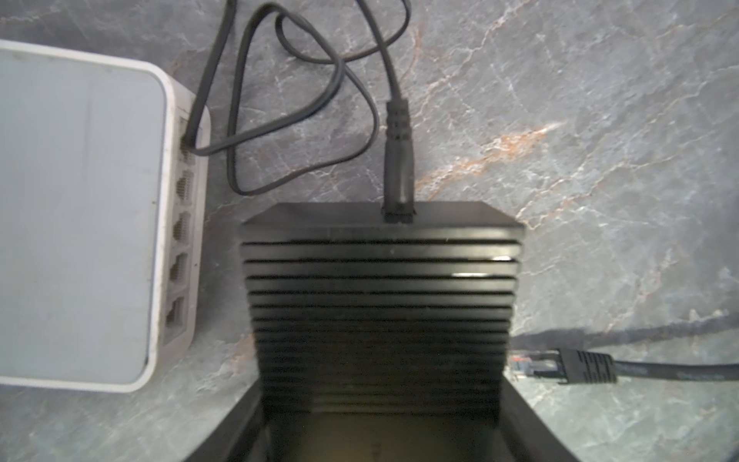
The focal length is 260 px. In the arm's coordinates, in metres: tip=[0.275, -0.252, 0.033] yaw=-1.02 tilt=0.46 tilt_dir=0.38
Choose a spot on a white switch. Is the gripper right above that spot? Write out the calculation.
White switch: pixel (80, 220)
Spot straight below the gripper: (367, 348)
Error right in the image ≈ -0.095 m
Error up in the image ≈ 0.053 m
Image right, in the arm's axes = (cos(yaw), sin(yaw)) = (cos(-1.02), sin(-1.02)) = (0.523, -0.852)
Image up, in the arm's axes = (-sin(yaw), cos(yaw)) = (0.852, 0.523)
Move = error right × image right + error up × image up = -0.095 × (0.523, -0.852) + 0.053 × (0.852, 0.523) = (-0.005, 0.109) m
Target = tip + move = (0.275, -0.252) + (-0.005, 0.109) = (0.270, -0.143) m
Length of the move = √((-0.005)² + 0.109²) = 0.109 m
Lined up (within 0.02 m)? 0.109 ≥ 0.02, so no
